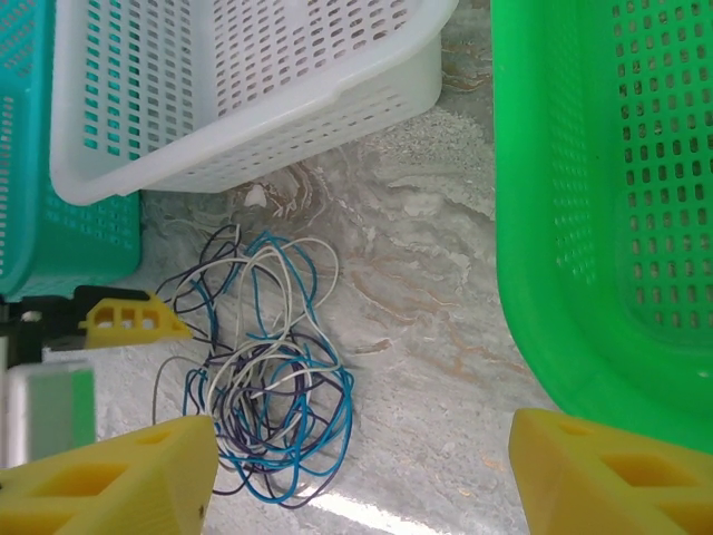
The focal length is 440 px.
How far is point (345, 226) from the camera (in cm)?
28.8
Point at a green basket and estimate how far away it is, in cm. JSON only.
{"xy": [605, 86], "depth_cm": 22.4}
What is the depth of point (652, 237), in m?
0.204
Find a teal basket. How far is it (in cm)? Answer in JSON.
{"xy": [60, 245], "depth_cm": 29.0}
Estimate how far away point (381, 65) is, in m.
0.172
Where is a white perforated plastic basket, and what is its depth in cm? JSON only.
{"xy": [182, 95], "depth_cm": 34.8}
